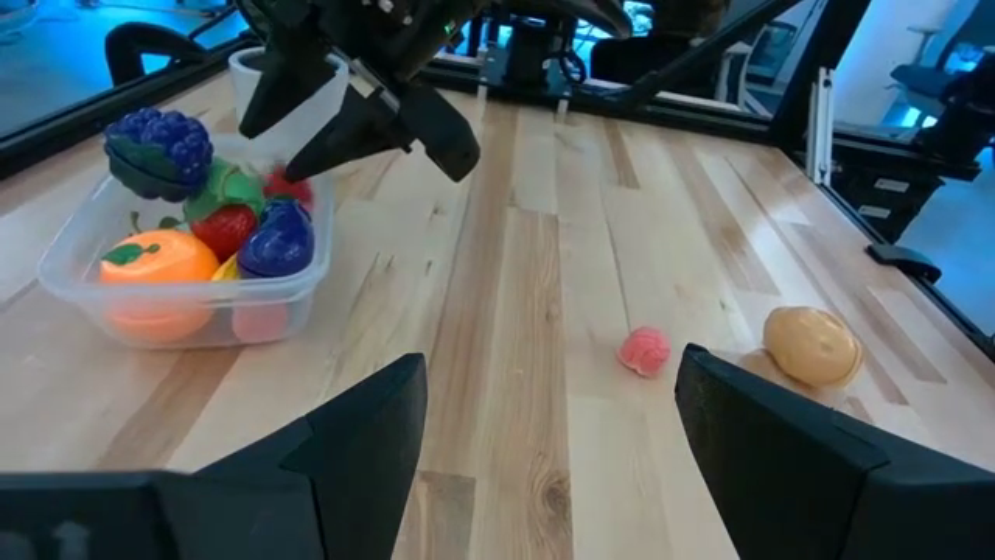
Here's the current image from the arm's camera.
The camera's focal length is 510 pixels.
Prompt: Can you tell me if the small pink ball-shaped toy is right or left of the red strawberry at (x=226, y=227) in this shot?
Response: right

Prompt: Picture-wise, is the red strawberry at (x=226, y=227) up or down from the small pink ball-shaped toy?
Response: up

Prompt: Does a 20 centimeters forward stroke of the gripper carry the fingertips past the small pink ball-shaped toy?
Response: Yes.

